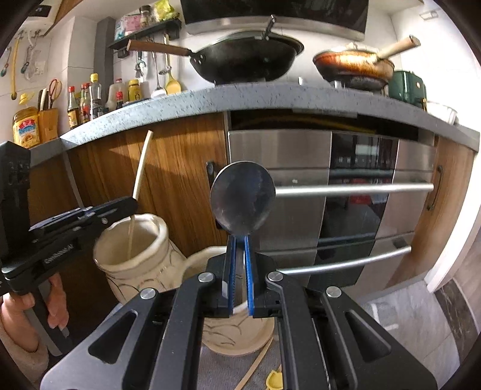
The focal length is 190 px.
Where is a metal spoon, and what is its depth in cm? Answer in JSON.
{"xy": [243, 191], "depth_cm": 12.5}
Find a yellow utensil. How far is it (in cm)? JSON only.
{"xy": [173, 87], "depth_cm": 73.8}
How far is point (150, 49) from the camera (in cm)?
31.9
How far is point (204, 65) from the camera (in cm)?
42.9
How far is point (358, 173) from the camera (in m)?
0.34
